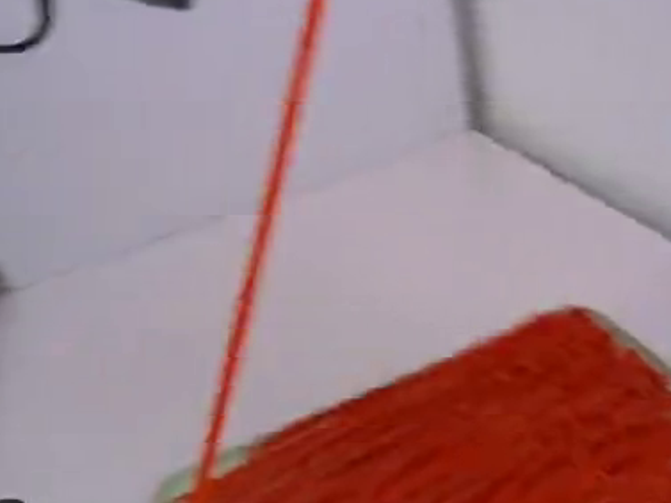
Input: Which object lies further away from the lens, the surface at (x=543, y=477) or the surface at (x=0, y=267)? Reply in plain English.
Output: The surface at (x=0, y=267), it's more distant.
Input: Find the distance between the surface at (x=344, y=306) and the camera. Report lengths in millimetres. Reply in plain English.
Output: The surface at (x=344, y=306) sits about 646 millimetres away.
Input: Please identify which of the surface at (x=415, y=427) and the surface at (x=545, y=112) is nearest the camera. Reply in plain English.
Output: The surface at (x=415, y=427) sits closer.
Input: Distance of the surface at (x=337, y=183) from the lens, in millimetres? Reply in plain English.
Output: Estimated at 871 millimetres.
Input: Say the depth of the surface at (x=538, y=338). Report lengths in millimetres. Reply in plain English.
Output: The surface at (x=538, y=338) sits about 542 millimetres away.
Input: What's the length of the vector from the surface at (x=415, y=427) to the surface at (x=543, y=477), in millimetres? Reply in plain English.
Output: About 98 millimetres, straight-line.
Input: How much is the distance from the surface at (x=344, y=306) to the surface at (x=538, y=338), in millimetres? Reply in plain English.
Output: Estimated: 185 millimetres.
